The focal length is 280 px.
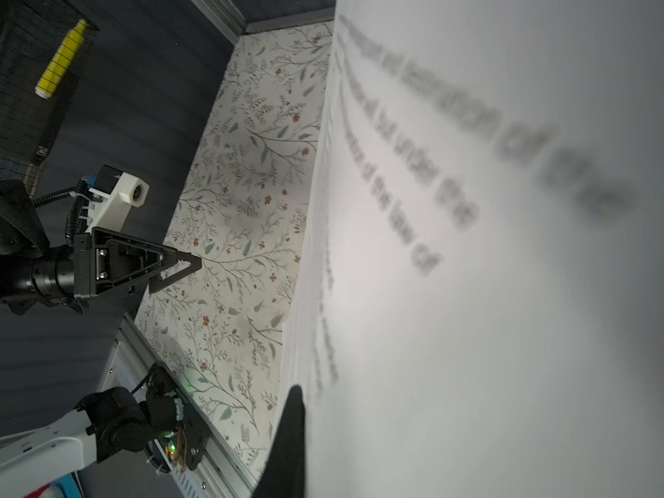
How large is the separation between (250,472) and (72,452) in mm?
247

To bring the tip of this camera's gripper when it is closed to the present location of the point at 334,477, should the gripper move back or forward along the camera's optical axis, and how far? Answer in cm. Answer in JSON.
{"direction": "back", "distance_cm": 3.4}

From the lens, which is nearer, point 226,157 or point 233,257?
point 233,257

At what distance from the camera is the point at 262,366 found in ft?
1.449

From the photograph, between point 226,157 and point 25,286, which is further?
point 226,157

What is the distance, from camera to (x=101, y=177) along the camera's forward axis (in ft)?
1.002

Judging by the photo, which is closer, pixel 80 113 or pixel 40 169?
pixel 40 169

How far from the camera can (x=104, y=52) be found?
49.5 centimetres

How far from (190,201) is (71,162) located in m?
0.227

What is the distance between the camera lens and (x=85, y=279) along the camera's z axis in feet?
0.826

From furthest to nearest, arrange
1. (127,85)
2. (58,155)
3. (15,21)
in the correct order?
(127,85) → (58,155) → (15,21)

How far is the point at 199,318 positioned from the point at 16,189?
33.9cm

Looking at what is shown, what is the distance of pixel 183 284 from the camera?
0.578m

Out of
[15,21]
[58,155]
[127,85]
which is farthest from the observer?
[127,85]

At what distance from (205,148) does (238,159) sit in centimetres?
13.2

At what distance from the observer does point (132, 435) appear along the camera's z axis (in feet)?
1.361

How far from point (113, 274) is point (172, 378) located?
36.8cm

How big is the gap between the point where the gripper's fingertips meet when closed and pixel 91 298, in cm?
26.9

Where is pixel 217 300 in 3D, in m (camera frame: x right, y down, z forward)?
(-0.221, 0.092, 0.517)

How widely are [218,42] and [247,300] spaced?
607 mm

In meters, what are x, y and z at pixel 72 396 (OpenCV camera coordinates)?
(-0.638, 0.340, 0.636)

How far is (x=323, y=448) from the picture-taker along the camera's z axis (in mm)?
70

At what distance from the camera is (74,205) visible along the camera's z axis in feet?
0.956

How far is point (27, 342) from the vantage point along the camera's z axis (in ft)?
1.747

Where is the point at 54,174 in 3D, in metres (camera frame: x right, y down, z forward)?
(-0.537, -0.135, 0.490)

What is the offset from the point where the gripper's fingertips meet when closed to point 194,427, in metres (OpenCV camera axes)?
(-0.236, 0.246, 0.383)

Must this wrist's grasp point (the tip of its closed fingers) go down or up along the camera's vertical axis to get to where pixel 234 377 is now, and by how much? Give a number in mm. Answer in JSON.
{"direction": "down", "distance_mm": 155}
